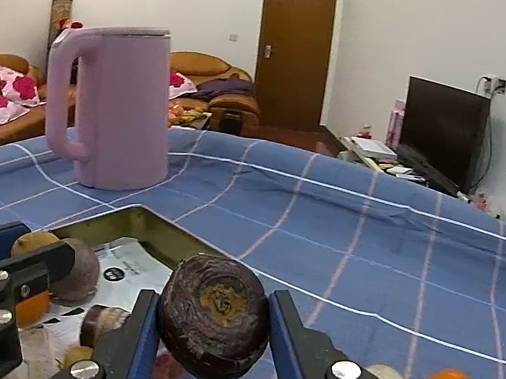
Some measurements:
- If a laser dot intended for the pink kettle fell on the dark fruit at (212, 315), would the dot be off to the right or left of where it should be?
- right
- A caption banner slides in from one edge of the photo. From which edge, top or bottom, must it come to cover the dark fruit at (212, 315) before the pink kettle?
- bottom
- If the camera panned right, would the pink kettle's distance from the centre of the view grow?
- yes
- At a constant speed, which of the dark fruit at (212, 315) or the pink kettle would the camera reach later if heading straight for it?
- the pink kettle
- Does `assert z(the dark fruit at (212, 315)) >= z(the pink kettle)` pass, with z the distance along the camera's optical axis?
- no
